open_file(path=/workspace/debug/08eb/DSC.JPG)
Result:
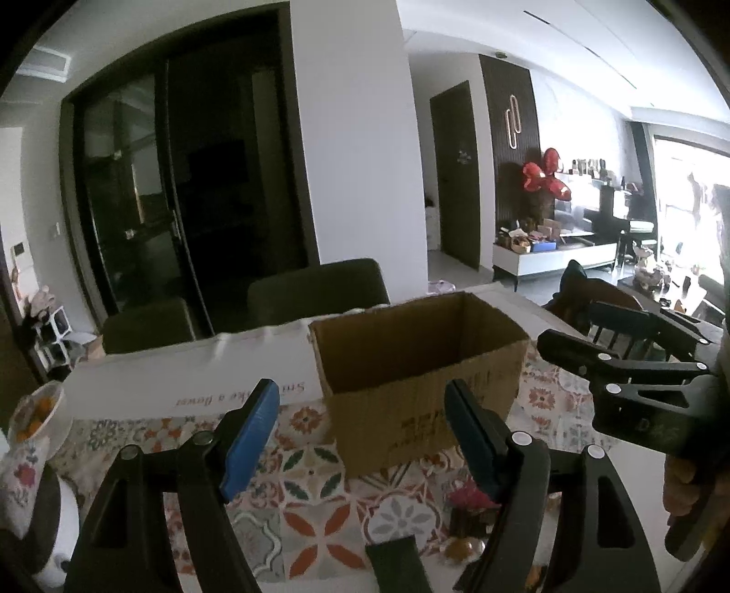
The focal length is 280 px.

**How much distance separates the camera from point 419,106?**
2952 mm

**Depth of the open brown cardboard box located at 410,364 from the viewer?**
424 mm

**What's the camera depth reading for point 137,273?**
1307 mm

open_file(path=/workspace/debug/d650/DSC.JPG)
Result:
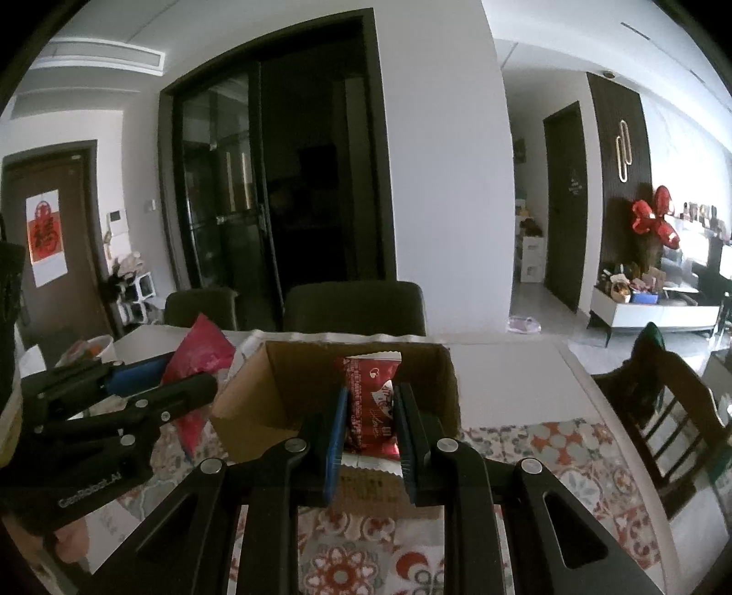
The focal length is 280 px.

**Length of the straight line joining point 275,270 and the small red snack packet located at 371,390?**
1662 mm

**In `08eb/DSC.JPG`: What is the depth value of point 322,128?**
1139 mm

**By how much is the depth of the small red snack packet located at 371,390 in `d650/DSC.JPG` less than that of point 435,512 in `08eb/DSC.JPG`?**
129 mm

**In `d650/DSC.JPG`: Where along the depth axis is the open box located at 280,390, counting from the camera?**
381 mm

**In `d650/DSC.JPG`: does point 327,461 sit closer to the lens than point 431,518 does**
Yes

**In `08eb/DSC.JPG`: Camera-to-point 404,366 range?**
422 mm

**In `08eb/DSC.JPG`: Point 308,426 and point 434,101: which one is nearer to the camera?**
Point 308,426

